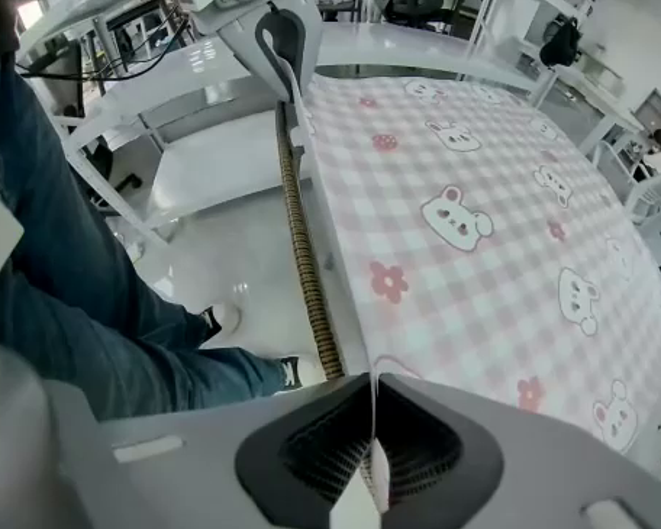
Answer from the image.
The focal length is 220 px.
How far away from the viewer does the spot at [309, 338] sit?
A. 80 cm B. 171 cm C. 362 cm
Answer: A. 80 cm
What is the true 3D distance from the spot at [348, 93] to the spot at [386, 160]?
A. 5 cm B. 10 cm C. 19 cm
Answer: C. 19 cm
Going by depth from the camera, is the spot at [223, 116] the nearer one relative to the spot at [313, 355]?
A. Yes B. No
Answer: B. No
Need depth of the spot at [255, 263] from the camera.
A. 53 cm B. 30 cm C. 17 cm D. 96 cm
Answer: D. 96 cm
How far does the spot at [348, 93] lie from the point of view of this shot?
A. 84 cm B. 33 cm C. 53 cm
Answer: B. 33 cm
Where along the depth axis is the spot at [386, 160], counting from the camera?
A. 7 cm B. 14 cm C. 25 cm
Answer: C. 25 cm
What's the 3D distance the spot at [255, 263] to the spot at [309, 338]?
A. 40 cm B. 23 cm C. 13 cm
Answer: A. 40 cm
